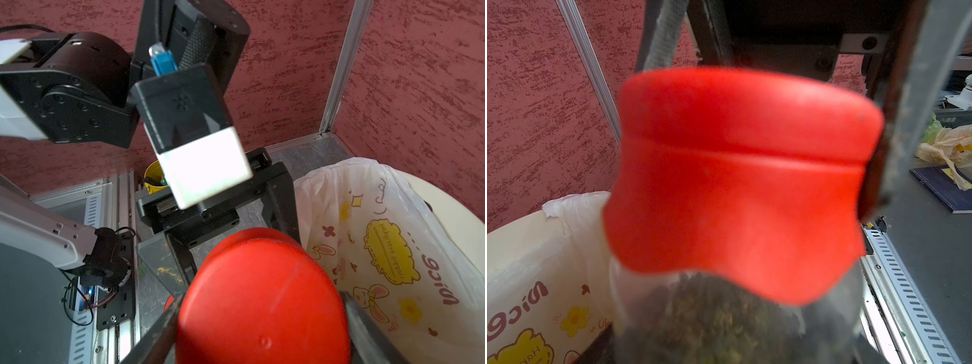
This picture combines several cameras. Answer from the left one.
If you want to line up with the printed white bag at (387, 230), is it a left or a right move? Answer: right
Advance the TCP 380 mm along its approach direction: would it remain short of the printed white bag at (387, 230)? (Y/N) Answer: N
